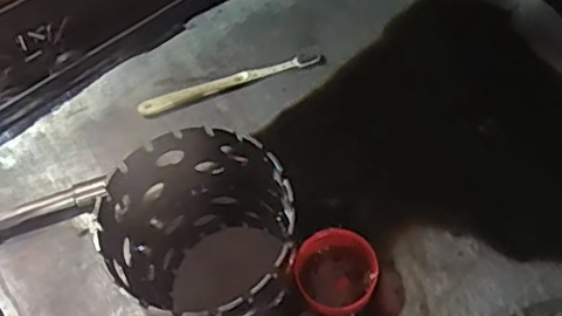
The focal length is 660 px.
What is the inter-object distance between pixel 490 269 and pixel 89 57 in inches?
16.46

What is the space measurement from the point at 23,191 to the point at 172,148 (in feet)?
0.635

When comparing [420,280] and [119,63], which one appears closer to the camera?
[420,280]

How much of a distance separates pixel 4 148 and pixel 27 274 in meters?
0.128

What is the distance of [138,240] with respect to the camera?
59.0cm

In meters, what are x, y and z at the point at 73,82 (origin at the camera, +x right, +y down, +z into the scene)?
(-0.201, -0.073, 0.637)

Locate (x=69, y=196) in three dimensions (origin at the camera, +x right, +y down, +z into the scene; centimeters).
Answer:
(-19.0, 3.4, 59.4)

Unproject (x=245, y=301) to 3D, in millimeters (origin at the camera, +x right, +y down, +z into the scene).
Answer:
(-24, 98, 450)

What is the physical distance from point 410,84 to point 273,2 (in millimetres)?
216

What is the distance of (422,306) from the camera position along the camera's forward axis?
21.74 inches

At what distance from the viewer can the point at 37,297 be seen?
1.861ft

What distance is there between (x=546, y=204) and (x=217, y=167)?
511mm

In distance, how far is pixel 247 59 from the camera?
655 millimetres

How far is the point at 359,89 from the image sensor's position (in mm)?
792

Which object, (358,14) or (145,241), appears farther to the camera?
(358,14)

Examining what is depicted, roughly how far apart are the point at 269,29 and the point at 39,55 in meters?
0.233

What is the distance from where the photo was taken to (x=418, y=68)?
0.791 meters

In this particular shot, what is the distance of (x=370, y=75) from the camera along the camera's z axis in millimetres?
782

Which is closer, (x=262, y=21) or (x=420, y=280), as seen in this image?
(x=420, y=280)

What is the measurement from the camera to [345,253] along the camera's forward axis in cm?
57.6

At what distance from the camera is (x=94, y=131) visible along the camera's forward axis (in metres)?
0.629
